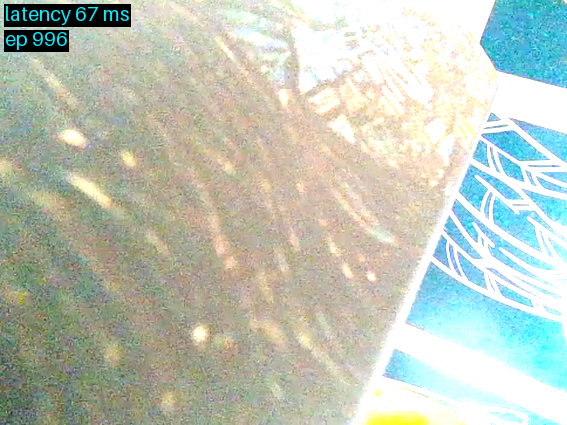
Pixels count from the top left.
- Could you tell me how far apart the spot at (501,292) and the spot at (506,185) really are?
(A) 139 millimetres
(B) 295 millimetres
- A
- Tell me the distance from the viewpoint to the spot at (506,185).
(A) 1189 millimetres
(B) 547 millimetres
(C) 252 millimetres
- B
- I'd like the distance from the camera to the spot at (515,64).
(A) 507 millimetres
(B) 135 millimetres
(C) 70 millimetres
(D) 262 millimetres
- A
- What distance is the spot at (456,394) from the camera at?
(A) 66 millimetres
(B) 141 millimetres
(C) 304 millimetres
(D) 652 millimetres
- D
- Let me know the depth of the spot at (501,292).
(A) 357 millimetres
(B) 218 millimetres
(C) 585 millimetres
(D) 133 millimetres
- C
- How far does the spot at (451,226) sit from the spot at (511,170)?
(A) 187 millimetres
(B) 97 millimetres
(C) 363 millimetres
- B
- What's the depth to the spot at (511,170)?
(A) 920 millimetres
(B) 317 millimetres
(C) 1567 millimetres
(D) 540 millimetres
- D
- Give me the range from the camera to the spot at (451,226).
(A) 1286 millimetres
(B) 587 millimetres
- B
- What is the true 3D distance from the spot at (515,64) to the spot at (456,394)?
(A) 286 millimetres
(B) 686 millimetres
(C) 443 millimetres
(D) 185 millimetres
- C
